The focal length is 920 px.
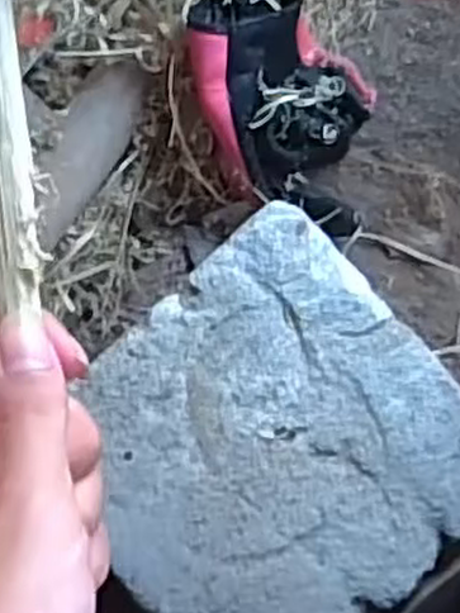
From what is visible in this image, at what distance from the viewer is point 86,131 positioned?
539 mm

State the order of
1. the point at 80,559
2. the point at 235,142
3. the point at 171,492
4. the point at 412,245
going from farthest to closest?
the point at 412,245, the point at 235,142, the point at 171,492, the point at 80,559

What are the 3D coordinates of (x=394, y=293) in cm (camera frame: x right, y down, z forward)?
(10.6, -0.9, 59.1)

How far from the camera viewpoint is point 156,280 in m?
0.576

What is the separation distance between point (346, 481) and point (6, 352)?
0.261 metres

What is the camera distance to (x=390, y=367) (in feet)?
1.602

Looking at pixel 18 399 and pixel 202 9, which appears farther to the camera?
pixel 202 9

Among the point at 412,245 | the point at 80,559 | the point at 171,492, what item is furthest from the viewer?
the point at 412,245

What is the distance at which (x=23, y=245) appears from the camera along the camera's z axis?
27.0cm

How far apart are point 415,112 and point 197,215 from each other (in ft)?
0.523

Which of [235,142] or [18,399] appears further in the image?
[235,142]

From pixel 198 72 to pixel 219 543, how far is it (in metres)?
0.251

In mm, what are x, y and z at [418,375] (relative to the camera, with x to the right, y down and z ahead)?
(99, 35, 489)

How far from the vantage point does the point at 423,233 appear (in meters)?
0.588

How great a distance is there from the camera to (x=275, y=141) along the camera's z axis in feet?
1.742

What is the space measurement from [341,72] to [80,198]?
0.175m

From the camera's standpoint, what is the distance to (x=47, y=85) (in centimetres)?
55.5

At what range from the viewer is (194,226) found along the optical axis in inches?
22.55

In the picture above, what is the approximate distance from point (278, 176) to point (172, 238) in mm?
79

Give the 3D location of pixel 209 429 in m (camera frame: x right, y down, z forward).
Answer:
(-0.010, 0.061, 0.481)

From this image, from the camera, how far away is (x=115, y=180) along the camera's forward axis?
0.558 meters

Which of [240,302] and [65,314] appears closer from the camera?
[240,302]

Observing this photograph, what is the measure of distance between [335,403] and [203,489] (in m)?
0.080
